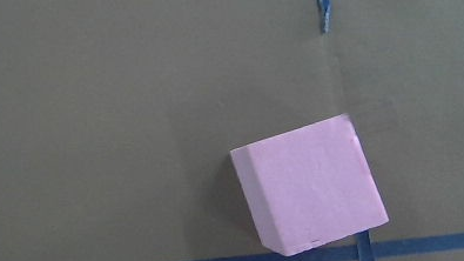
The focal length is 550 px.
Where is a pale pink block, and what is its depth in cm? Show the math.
Position in the image: (308, 183)
Edge pixels: (249, 207), (367, 166)
Size in the image = √((367 − 249)² + (207 − 166)²) = 125 px
True size ≈ 7.0 cm
Depth = focal length × true size ÷ size in the image = 550 × 7.0 ÷ 125 = 30.8 cm
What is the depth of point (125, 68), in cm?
36.8
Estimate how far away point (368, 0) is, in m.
0.383
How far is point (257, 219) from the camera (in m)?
0.318
